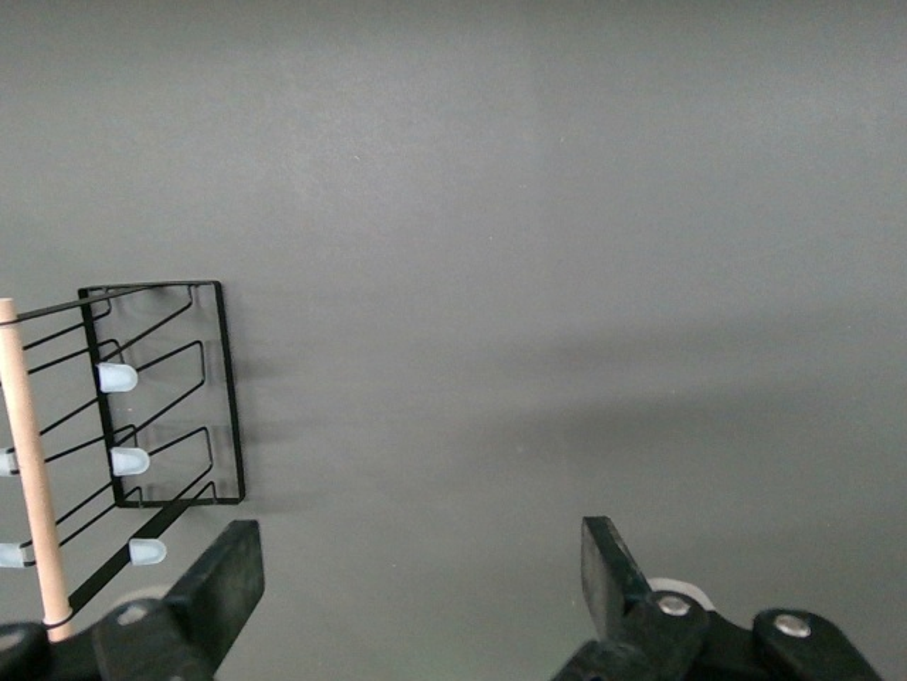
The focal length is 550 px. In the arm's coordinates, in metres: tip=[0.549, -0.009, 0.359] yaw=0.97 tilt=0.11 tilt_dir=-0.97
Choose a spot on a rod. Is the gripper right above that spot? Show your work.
Rod: pixel (14, 375)
Where the gripper would land: (461, 341)
Offset right in the picture ≈ -0.263 m
Offset up in the picture ≈ 0.020 m, ignoring height (the point only appears below the landing spot because of the viewpoint)
Picture right, in the arm's axes = (cos(yaw), sin(yaw)) = (cos(0.97), sin(0.97)) = (0.565, 0.825)
Picture up, in the arm's axes = (-sin(yaw), cos(yaw)) = (-0.825, 0.565)
Move = offset right * picture right + offset up * picture up = -0.263 * (0.565, 0.825) + 0.020 * (-0.825, 0.565) = (-0.165, -0.206) m
Goal = tip + move = (0.549, -0.009) + (-0.165, -0.206) = (0.384, -0.215) m
Distance to move = sqrt((-0.165)^2 + (-0.206)^2) = 0.264 m
Lined up (within 0.02 m)? 0.264 >= 0.02, so no
